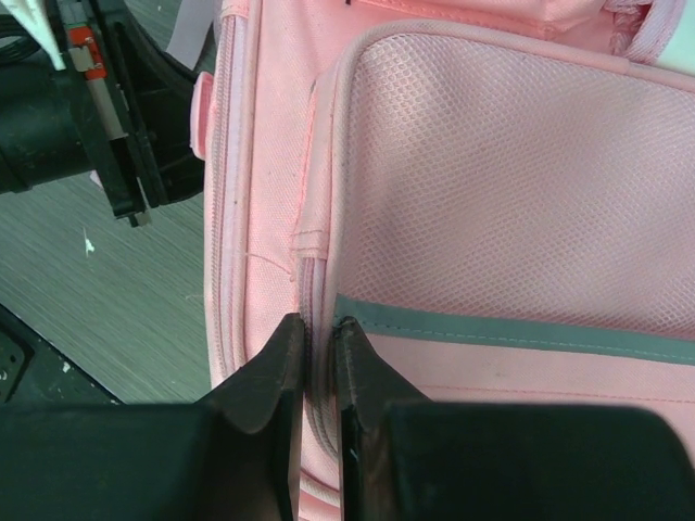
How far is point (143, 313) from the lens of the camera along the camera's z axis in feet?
1.205

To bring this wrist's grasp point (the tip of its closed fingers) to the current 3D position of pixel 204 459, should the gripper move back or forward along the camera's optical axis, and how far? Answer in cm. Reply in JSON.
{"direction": "back", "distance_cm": 10.9}

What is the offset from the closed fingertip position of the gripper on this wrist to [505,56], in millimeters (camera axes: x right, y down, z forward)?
(59, -84, 0)

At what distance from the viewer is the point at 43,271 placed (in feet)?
1.262

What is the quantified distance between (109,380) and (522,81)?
38.1cm

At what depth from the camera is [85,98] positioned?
180mm

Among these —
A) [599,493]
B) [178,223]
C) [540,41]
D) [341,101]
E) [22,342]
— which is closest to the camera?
[599,493]

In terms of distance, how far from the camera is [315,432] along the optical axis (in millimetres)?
137

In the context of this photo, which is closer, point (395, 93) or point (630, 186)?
point (395, 93)

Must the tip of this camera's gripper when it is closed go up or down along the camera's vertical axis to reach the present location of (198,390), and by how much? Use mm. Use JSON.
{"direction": "down", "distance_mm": 83}

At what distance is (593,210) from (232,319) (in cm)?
13.5

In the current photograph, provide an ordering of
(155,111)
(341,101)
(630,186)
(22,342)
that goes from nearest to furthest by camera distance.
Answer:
(341,101) < (630,186) < (155,111) < (22,342)

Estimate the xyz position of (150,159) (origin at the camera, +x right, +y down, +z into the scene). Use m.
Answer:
(-0.094, -0.048, 0.219)

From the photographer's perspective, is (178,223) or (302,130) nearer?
(302,130)

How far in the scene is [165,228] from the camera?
1.156 feet

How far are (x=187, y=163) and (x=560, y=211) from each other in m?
0.180

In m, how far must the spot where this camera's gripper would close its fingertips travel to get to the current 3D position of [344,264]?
0.022

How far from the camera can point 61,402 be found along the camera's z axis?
1.302ft

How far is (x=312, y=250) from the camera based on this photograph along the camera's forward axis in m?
0.132

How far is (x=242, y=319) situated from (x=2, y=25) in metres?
0.167

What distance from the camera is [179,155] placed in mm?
240

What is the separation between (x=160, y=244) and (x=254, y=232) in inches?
9.48

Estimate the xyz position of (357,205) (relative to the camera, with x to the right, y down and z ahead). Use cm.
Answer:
(0.3, -1.6, 13.9)

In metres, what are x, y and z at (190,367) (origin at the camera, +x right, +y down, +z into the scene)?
(-0.124, 0.085, 0.365)

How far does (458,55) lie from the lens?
142 millimetres

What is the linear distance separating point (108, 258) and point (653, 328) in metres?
0.363

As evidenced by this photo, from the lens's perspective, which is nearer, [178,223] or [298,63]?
[298,63]
